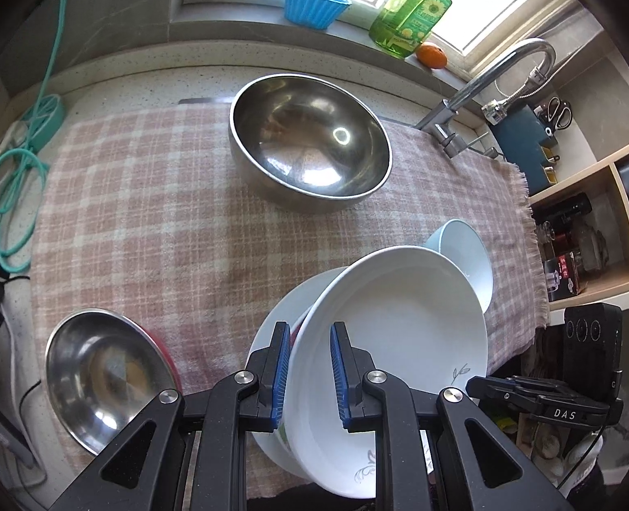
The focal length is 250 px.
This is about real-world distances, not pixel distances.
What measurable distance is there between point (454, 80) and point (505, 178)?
0.285 meters

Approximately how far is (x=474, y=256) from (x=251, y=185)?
26.3 centimetres

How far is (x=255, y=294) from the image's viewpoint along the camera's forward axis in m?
0.205

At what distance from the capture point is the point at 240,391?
0.070 metres

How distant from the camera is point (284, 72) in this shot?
13.47 inches

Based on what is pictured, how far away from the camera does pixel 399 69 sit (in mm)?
378

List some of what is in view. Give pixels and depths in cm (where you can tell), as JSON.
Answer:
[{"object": "shelf", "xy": [581, 239]}, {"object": "large steel bowl", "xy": [311, 140], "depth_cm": 22.6}, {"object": "faucet", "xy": [473, 87], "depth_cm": 26.3}, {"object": "pale blue bowl", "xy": [465, 254], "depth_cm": 26.6}, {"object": "white deep plate", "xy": [397, 320], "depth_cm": 16.6}, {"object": "wider white plate", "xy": [270, 320]}]

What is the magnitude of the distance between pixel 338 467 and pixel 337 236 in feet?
0.648

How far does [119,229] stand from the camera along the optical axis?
17.1 centimetres

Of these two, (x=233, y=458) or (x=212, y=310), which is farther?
(x=212, y=310)

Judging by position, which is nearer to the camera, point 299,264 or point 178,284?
point 178,284

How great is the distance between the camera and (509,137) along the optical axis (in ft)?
1.630

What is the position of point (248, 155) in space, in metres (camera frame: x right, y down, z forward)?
(-0.044, -0.067, 0.154)

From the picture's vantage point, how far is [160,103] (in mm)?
248

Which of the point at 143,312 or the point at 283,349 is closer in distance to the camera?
the point at 283,349

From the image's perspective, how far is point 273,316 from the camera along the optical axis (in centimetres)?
17.6

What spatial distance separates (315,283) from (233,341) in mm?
82

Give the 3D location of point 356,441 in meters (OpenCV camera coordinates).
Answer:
(0.027, 0.119, 0.126)
